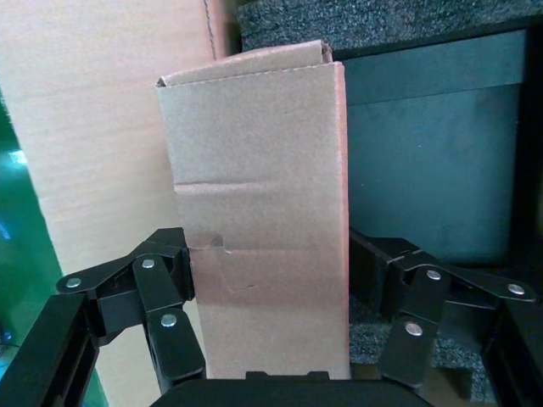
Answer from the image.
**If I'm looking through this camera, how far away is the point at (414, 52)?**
30.2 cm.

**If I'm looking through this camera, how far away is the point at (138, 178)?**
25.3 cm.

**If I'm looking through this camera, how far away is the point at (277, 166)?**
12.2 cm.

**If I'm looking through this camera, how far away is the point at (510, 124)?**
33.1 cm.

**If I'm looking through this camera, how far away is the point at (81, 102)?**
23.0 cm.

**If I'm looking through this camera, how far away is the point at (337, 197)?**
12.3 cm.

